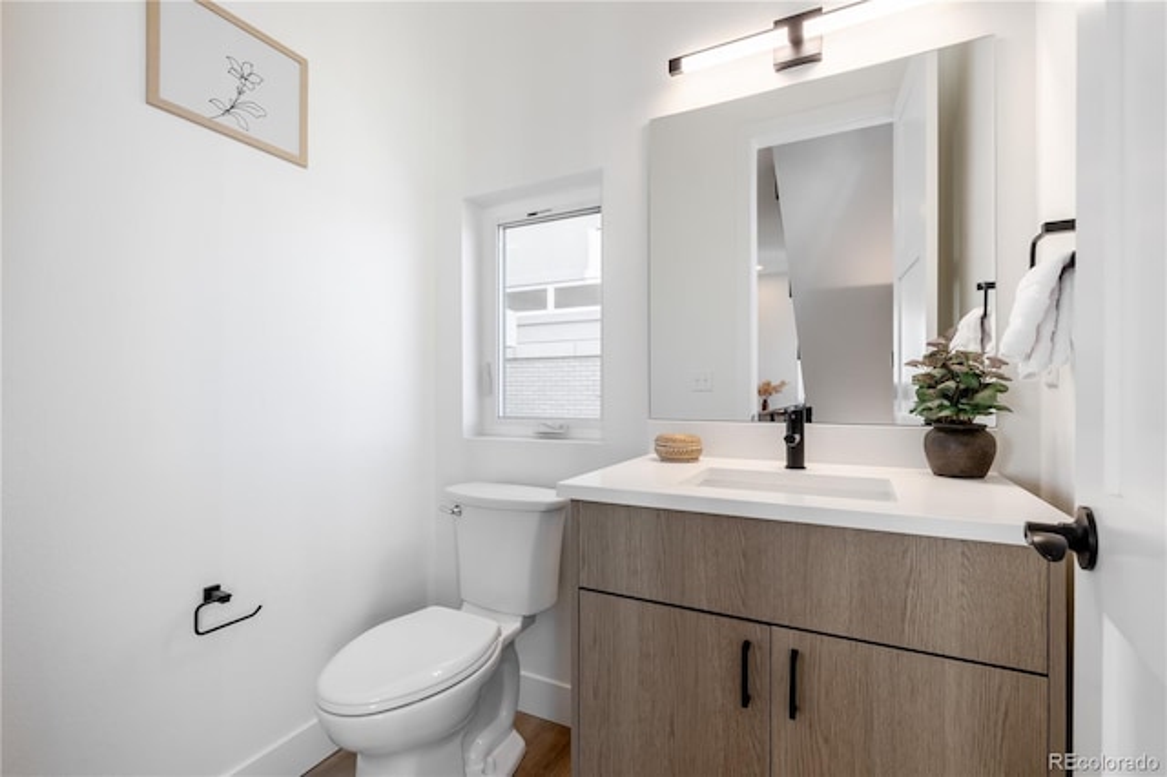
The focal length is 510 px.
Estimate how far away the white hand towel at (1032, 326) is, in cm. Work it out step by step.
Edge pixels: (1060, 253), (1029, 379)
Real size ≈ 19.7 cm
Size in the image = sqrt((1060 - 1029)^2 + (379 - 253)^2) = 130 px
Distance from the camera = focal length * real size / size in the image = 510 * 19.7 / 130 = 77.3 cm
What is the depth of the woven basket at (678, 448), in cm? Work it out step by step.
Edge pixels: (653, 448), (702, 448)
Real size ≈ 13.8 cm
Size in the image = 702 - 653 = 49 px
Distance from the camera = focal length * real size / size in the image = 510 * 13.8 / 49 = 143.6 cm
